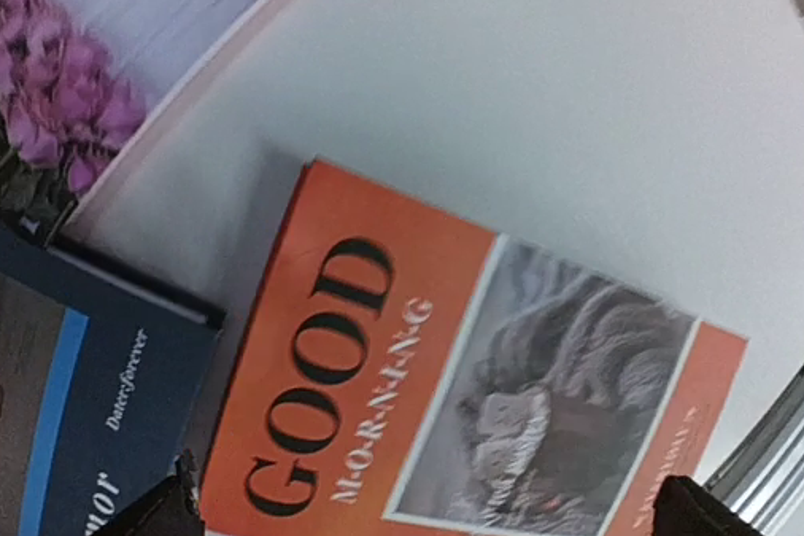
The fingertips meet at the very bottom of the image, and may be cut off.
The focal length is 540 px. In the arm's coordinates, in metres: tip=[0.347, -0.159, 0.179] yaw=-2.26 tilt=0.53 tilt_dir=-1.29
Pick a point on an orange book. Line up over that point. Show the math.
Orange book: at (458, 403)
Spot straight below the gripper: (331, 359)
Offset right in the picture ≈ 0.057 m
Offset up in the picture ≈ -0.025 m
Picture right, in the arm's axes = (cos(yaw), sin(yaw)) = (cos(-2.26), sin(-2.26)) = (-0.636, -0.772)
Picture up, in the arm's axes = (-sin(yaw), cos(yaw)) = (0.772, -0.636)
Move = offset right · picture right + offset up · picture up = 0.057 · (-0.636, -0.772) + (-0.025) · (0.772, -0.636) = (-0.056, -0.028) m
New position = tip + move = (0.347, -0.159) + (-0.056, -0.028) = (0.291, -0.187) m
Distance to move = √((-0.056)² + (-0.028)²) = 0.063 m
Already lined up (within 0.02 m)? 0.063 ≥ 0.02, so no
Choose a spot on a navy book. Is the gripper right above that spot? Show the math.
Navy book: at (73, 363)
Spot straight below the gripper: (331, 359)
Offset right in the picture ≈ -0.109 m
Offset up in the picture ≈ -0.001 m
Picture right, in the arm's axes = (cos(yaw), sin(yaw)) = (cos(-2.26), sin(-2.26)) = (-0.636, -0.772)
Picture up, in the arm's axes = (-sin(yaw), cos(yaw)) = (0.772, -0.636)
Move = offset right · picture right + offset up · picture up = -0.109 · (-0.636, -0.772) + (-0.001) · (0.772, -0.636) = (0.069, 0.085) m
New position = tip + move = (0.347, -0.159) + (0.069, 0.085) = (0.416, -0.074) m
Distance to move = √(0.069² + 0.085²) = 0.109 m
Lined up (within 0.02 m)? 0.109 ≥ 0.02, so no
